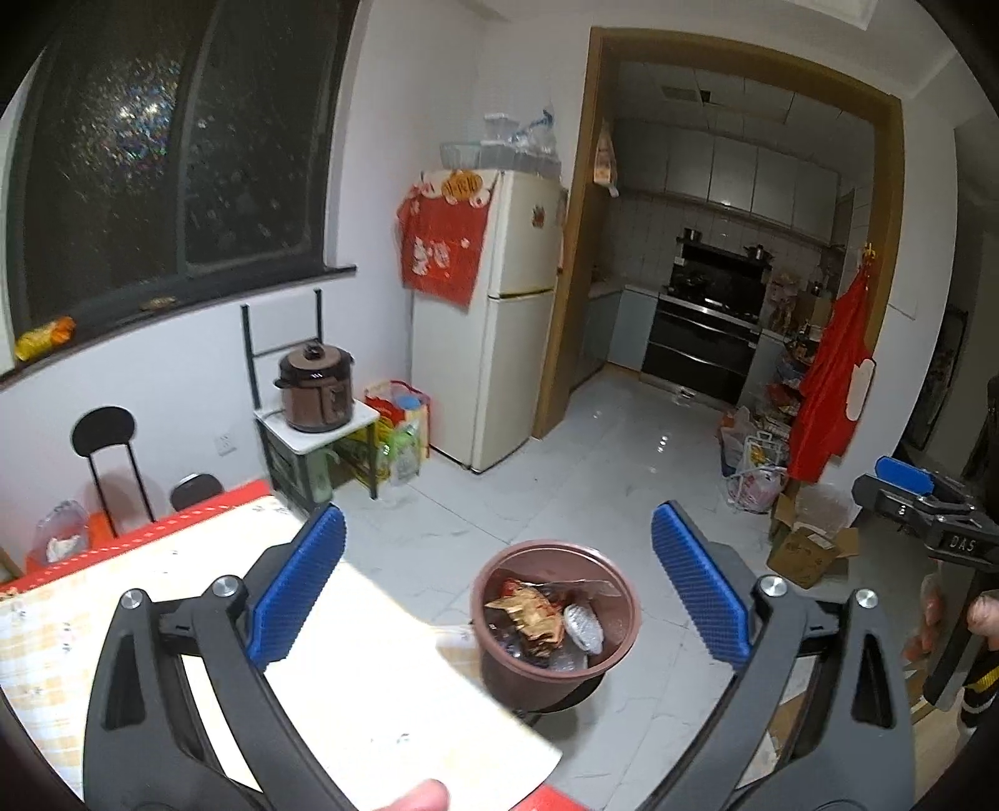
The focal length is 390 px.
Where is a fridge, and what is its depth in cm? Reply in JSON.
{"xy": [476, 359], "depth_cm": 161.8}
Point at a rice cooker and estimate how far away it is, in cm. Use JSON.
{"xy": [317, 395], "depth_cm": 119.0}
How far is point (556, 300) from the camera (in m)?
1.86
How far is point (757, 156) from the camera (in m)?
2.15
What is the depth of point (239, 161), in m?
1.01
